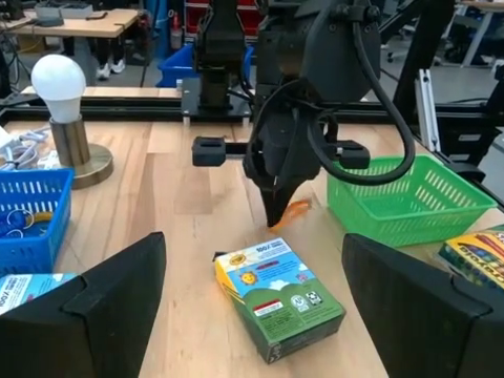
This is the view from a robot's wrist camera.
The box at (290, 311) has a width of 7.3 cm.
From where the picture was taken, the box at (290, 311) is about 26.8 cm away.
